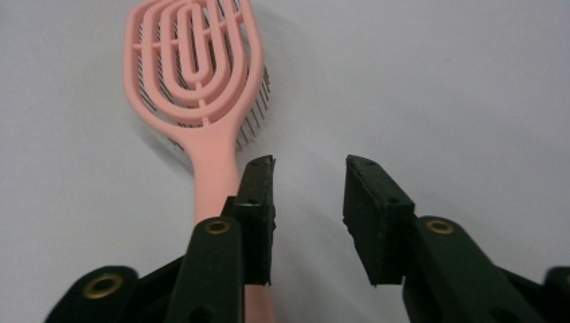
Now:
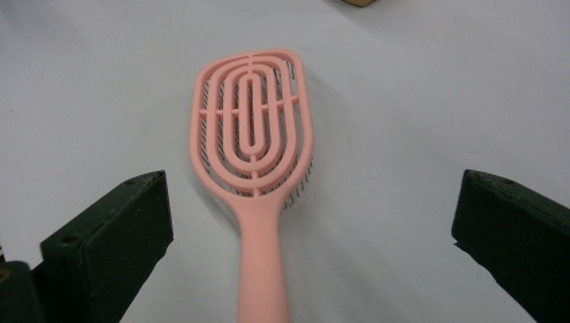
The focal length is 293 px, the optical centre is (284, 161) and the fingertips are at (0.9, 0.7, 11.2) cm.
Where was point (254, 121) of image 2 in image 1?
[196, 48]
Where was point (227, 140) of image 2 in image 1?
[168, 72]
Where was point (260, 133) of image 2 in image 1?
[203, 58]
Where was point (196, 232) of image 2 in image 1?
[150, 184]
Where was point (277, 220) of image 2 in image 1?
[232, 146]
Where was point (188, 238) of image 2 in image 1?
[142, 192]
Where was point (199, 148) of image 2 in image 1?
[137, 86]
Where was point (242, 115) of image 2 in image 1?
[182, 44]
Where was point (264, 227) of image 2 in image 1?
[219, 155]
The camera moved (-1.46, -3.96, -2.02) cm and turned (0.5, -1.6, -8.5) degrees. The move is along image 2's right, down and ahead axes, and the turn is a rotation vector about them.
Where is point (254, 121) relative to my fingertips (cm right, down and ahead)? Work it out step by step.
In image 1: (196, 48)
Lens distortion: small
With the camera's turn undone = (196, 48) rotated by (-0.5, 1.6, 8.5) degrees = (222, 41)
Parallax in y = 41 - 121 = -80 px
Pixels from centre = 41 - 161 = -120 px
Depth = (focal length * move down - pixels from centre * move ahead) / parallax = (293 * (-3.96) - (-120) * (-2.02)) / (-80) = (-1160.28 - 242.4) / (-80) = -1402.68 / (-80) = 17.5 cm
Right of the camera = (x - centre x) * depth / focal length = (254 - 284) * 17.5 / 293 = -1.8 cm
Down from the camera = (y - centre y) * depth / focal length = (121 - 161) * 17.5 / 293 = -2.4 cm
From the fingertips = (right, down, depth) - fingertips = (-1.8, -2.4, 17.5) - (0.9, 0.7, 11.2) = (-2.7, -3.1, 6.3) cm
Is that point where the fingertips would close? no
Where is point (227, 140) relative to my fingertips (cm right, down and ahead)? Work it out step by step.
In image 1: (168, 72)
Lens distortion: small
With the camera's turn undone = (168, 72) rotated by (-0.5, 1.6, 8.5) degrees = (192, 60)
Parallax in y = 60 - 140 = -80 px
Pixels from centre = 60 - 161 = -101 px
Depth = (focal length * move down - pixels from centre * move ahead) / parallax = (293 * (-3.96) - (-101) * (-2.02)) / (-80) = (-1160.28 - 204.02) / (-80) = -1364.3 / (-80) = 17.1 cm
Right of the camera = (x - centre x) * depth / focal length = (227 - 284) * 17.1 / 293 = -3.3 cm
Down from the camera = (y - centre y) * depth / focal length = (140 - 161) * 17.1 / 293 = -1.2 cm
From the fingertips = (right, down, depth) - fingertips = (-3.3, -1.2, 17.1) - (0.9, 0.7, 11.2) = (-4.2, -1.9, 5.9) cm
Is that point where the fingertips would close? no
